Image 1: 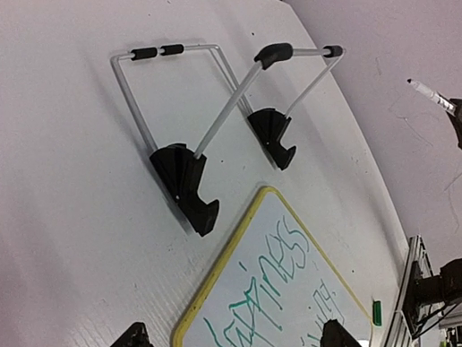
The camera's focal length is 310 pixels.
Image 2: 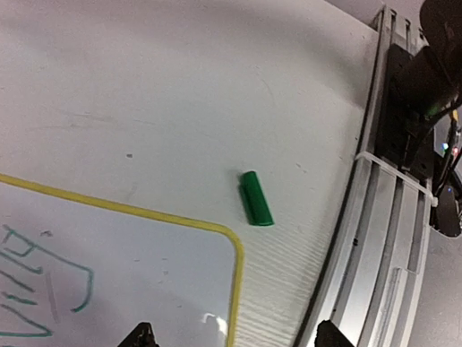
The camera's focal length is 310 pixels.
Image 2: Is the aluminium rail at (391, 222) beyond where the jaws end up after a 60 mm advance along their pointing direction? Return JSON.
{"estimate": true}
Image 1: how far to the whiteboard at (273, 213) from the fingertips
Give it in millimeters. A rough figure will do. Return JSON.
{"estimate_mm": 235}
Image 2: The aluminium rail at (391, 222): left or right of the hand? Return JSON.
{"estimate": "right"}
